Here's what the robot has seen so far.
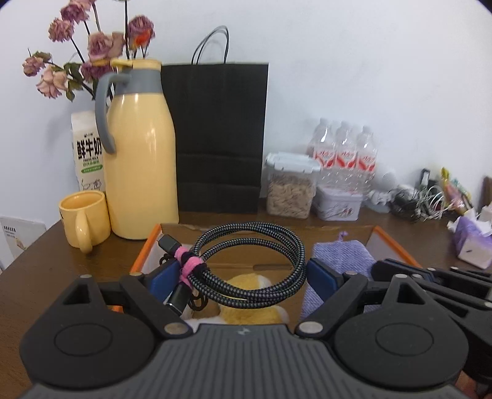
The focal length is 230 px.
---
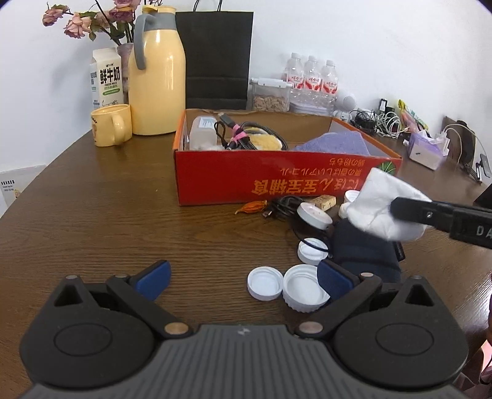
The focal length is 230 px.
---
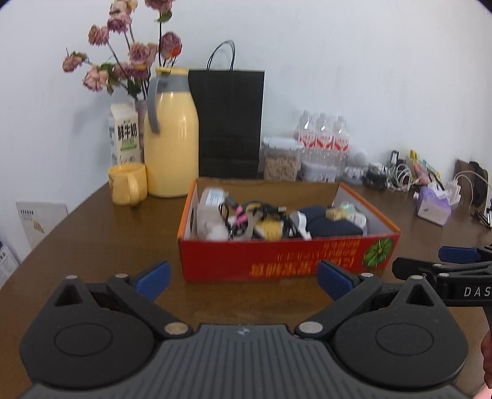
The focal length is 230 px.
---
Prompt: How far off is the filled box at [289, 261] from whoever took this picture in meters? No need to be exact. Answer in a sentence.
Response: In this image, the depth of the filled box at [289, 261] is roughly 0.29 meters.

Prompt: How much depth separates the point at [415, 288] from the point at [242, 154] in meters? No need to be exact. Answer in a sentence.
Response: Relative to the camera, the point at [242, 154] is deeper than the point at [415, 288] by 0.58 meters.

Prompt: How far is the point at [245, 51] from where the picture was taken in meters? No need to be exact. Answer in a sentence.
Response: The camera is separated from the point at [245, 51] by 0.63 meters.

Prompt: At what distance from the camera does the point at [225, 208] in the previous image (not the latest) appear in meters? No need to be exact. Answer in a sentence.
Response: The point at [225, 208] in the previous image (not the latest) appears at a camera distance of 0.27 meters.

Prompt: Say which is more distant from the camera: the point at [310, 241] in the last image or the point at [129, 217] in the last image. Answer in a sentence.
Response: Of the pair the point at [310, 241] in the last image and the point at [129, 217] in the last image, the one farther out is the point at [129, 217] in the last image.

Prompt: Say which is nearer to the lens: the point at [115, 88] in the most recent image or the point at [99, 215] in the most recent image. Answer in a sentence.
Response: Of the point at [115, 88] in the most recent image and the point at [99, 215] in the most recent image, the one in front from the camera's view is the point at [99, 215] in the most recent image.

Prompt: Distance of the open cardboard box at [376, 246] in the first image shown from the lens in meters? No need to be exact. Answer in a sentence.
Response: The picture puts the open cardboard box at [376, 246] in the first image shown at a depth of 0.31 meters.

